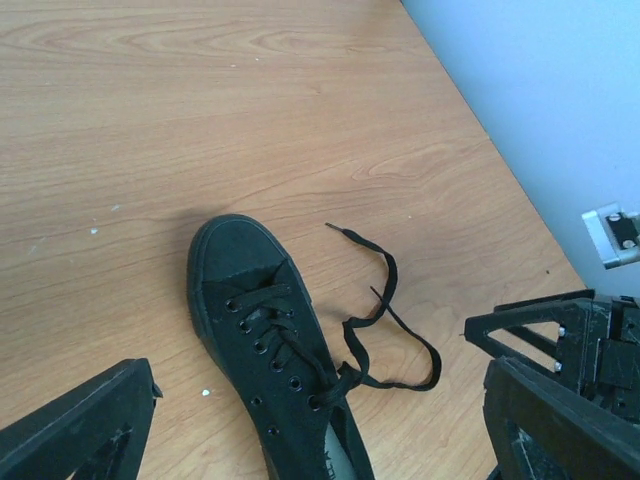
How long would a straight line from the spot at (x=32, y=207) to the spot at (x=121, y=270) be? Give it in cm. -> 7.3
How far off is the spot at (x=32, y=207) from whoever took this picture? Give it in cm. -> 26.7
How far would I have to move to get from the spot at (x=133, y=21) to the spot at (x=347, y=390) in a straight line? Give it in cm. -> 38.9
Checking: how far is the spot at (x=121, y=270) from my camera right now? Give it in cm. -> 27.8
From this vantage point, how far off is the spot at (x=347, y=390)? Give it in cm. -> 24.9
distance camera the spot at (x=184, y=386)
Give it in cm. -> 26.6
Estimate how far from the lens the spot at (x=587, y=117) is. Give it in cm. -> 57.6
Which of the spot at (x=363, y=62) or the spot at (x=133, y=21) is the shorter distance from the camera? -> spot at (x=133, y=21)
